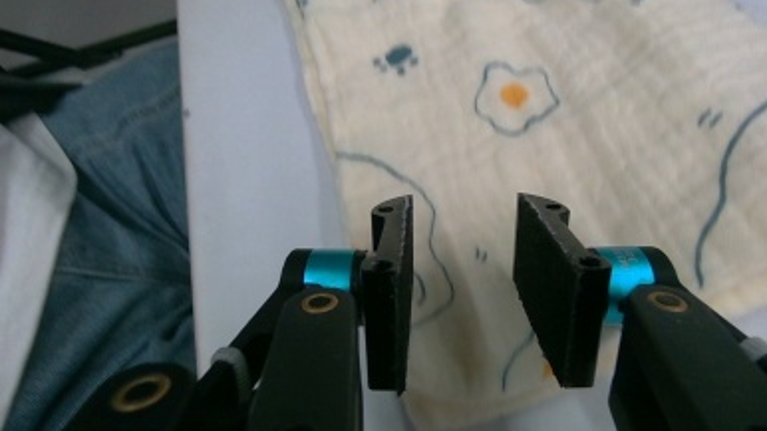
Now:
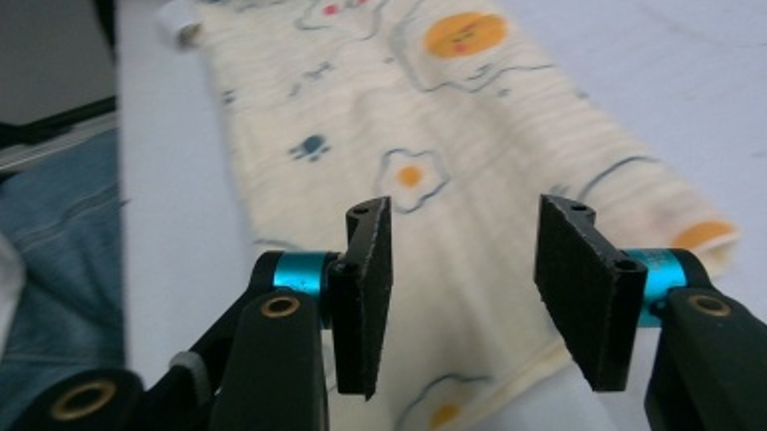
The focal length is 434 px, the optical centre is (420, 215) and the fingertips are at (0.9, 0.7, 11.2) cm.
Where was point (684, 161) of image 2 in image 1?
out of view
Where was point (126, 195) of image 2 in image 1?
[185, 106]
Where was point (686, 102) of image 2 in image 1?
out of view
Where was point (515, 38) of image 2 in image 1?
out of view
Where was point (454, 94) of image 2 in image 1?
[568, 3]
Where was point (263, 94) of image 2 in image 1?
out of view
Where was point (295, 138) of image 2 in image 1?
[378, 47]
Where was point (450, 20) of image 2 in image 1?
out of view
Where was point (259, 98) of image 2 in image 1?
[336, 1]
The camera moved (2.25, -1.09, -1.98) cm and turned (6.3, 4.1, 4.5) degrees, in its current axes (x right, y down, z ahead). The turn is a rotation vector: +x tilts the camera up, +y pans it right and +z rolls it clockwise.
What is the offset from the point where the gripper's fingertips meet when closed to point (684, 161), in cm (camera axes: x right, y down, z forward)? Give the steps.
Match in image 1: out of view, so can't triangulate
Estimated depth ≈ 15.6 cm
Right of the camera = (x − centre x) × depth ÷ focal length = (684 − 420) × 15.6 ÷ 434 = 9.5 cm
Down from the camera = (y − centre y) × depth ÷ focal length = (161 − 215) × 15.6 ÷ 434 = -1.9 cm
From the fingertips = (right, down, depth) − fingertips = (9.5, -1.9, 15.6) − (0.9, 0.7, 11.2) = (8.6, -2.6, 4.4) cm
Between the fingers? no
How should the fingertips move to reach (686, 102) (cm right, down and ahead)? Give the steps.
Match in image 1: out of view, so can't triangulate
Estimated depth ≈ 17.2 cm
Right of the camera ≈ 10.7 cm
Down from the camera ≈ -4.6 cm
From the fingertips = (right, down, depth) − fingertips = (10.7, -4.6, 17.2) − (0.9, 0.7, 11.2) = (9.8, -5.3, 6.0) cm
Between the fingers? no
